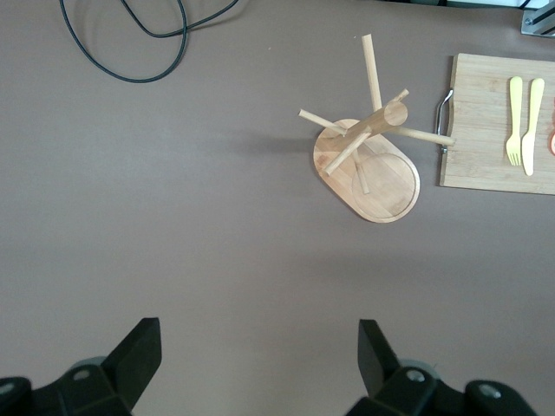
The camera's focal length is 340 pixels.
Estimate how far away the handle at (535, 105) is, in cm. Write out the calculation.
Physical size ≈ 9.5 cm
Edges: (533, 132), (538, 78)
Size in the image = √((538 - 533)² + (132 - 78)²) = 54 px
Depth = focal length · physical size / size in the image = 340 · 9.5 / 54 = 59.8 cm
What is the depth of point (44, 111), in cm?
58.9
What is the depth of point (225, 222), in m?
0.622
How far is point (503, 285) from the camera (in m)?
0.658
